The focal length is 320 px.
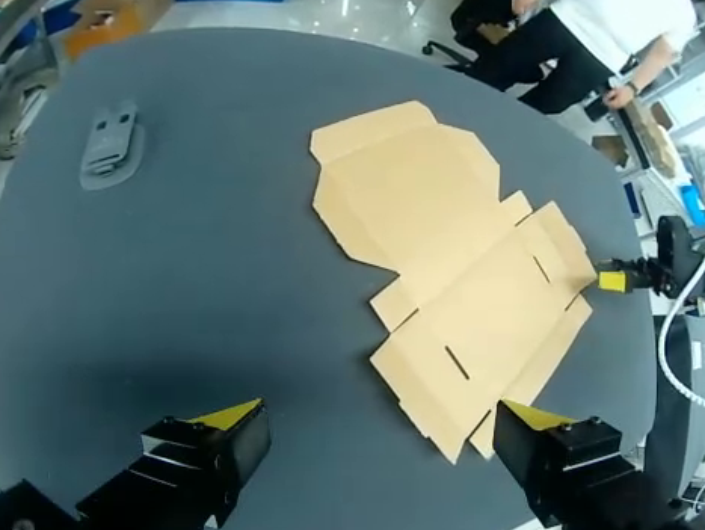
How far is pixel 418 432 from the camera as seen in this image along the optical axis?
27.3cm

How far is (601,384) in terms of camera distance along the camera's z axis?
0.369 metres

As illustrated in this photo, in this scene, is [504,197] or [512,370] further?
[504,197]

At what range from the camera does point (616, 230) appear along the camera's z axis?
50.0cm

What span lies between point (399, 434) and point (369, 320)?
113 millimetres

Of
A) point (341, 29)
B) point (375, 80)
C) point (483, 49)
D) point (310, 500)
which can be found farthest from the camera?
point (341, 29)

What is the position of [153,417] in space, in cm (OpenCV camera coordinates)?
(-17.7, 12.5, 21.2)

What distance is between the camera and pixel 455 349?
1.016 feet

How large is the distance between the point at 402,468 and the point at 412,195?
0.290 m

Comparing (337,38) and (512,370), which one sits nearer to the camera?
(512,370)

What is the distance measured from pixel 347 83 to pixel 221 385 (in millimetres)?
382

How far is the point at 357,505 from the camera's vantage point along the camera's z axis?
23.5 centimetres

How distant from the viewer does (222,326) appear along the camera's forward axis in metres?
0.253

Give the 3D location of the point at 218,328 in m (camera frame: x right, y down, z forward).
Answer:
(-0.116, 0.052, 0.252)

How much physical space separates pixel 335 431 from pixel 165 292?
0.642 ft

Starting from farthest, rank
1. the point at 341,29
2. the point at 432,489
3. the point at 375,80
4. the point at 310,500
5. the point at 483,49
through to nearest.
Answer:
the point at 341,29 > the point at 483,49 > the point at 375,80 > the point at 432,489 > the point at 310,500

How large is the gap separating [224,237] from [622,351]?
647 mm

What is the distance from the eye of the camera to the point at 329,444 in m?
0.248

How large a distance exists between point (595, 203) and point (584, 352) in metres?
0.318

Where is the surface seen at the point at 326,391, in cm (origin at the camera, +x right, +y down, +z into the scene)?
(-2.4, 11.0, 26.2)

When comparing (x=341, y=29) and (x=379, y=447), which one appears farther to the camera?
(x=341, y=29)

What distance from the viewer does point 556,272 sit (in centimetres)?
39.1

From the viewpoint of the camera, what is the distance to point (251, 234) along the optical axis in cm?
28.4
